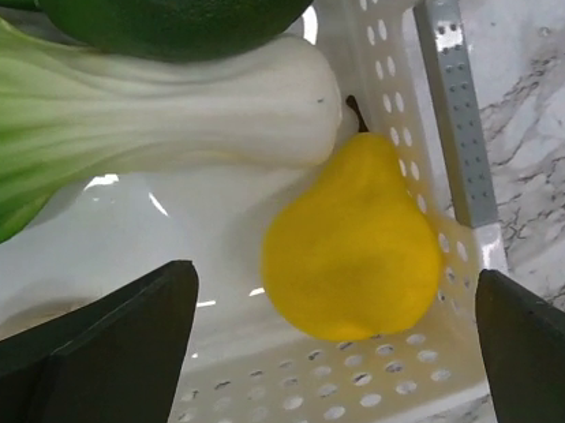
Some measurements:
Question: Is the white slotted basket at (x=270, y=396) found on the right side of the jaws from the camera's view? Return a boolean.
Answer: False

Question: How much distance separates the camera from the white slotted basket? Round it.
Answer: About 9 in

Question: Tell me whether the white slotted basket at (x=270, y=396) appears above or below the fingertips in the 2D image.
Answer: Below

